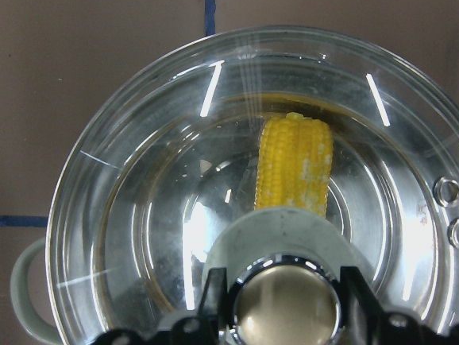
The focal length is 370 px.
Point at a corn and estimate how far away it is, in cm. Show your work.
Pixel: (294, 162)
Endpoints: (258, 158), (331, 167)
Apparent size = √((331 - 258)² + (167 - 158)²) = 74 px
Real size ≈ 5.0 cm
Depth = focal length · real size / apparent size = 370 · 5.0 / 74 = 25.0 cm
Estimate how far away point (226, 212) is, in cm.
29.6
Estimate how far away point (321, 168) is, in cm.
24.4
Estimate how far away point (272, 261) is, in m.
0.14
